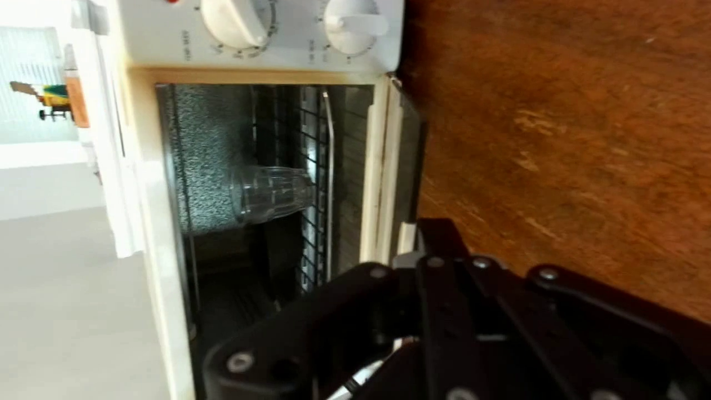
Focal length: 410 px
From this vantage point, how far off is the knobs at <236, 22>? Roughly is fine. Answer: About 23 cm from the camera.
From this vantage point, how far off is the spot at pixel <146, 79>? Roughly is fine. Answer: About 22 cm from the camera.
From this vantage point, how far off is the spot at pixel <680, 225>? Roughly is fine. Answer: About 18 cm from the camera.
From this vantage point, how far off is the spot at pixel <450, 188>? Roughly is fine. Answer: About 30 cm from the camera.
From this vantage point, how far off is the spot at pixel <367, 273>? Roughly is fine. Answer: About 12 cm from the camera.
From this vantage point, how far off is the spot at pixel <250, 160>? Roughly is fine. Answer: About 50 cm from the camera.
